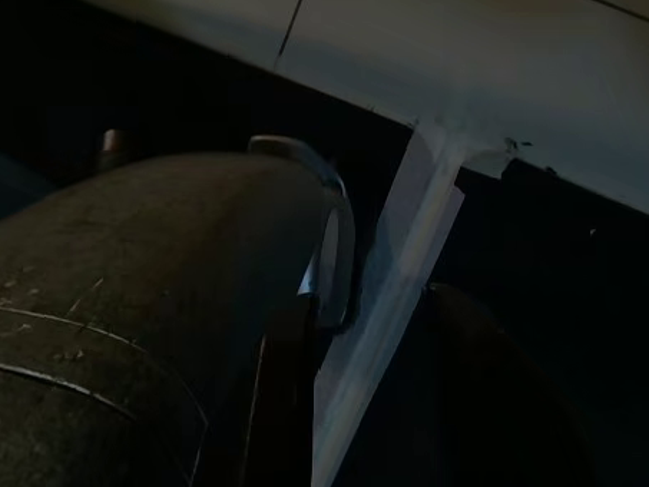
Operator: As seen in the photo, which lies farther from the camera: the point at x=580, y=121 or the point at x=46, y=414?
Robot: the point at x=580, y=121
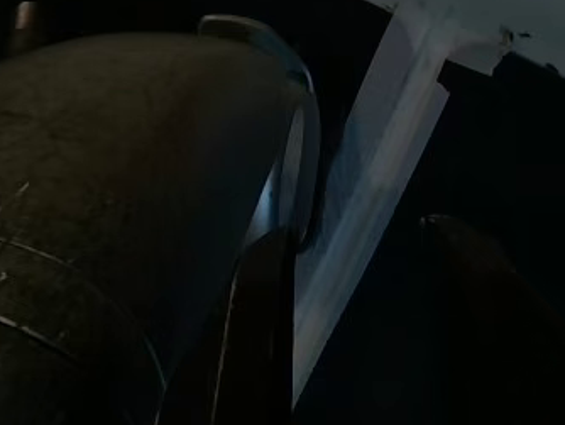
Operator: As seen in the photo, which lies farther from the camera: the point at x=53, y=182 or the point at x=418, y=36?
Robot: the point at x=418, y=36
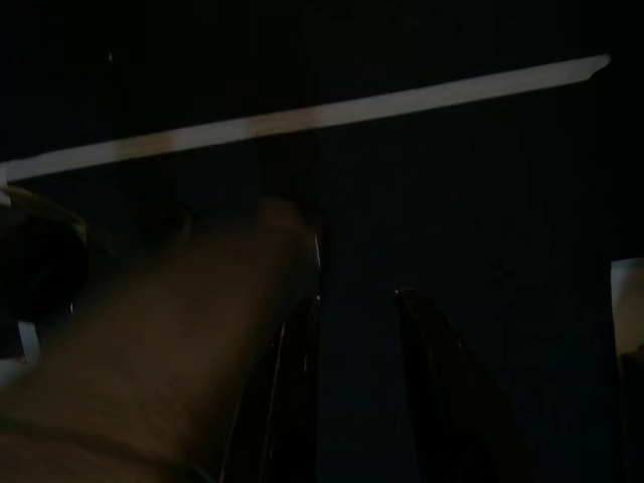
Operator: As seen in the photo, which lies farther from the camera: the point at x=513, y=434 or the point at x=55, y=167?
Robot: the point at x=55, y=167
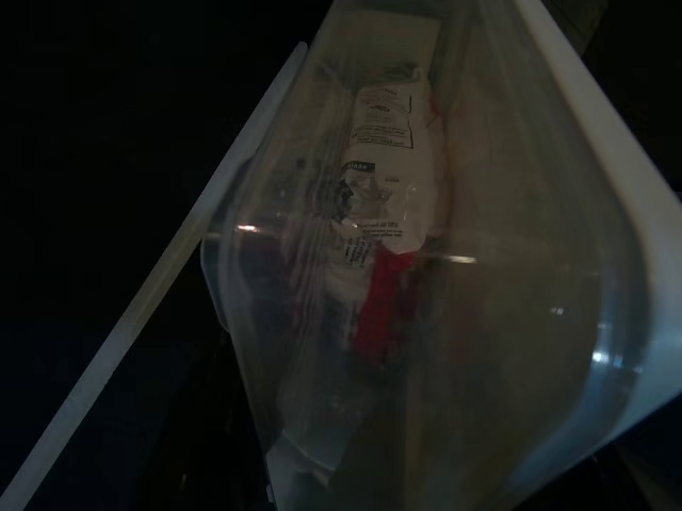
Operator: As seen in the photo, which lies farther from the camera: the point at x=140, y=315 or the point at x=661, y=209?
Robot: the point at x=140, y=315
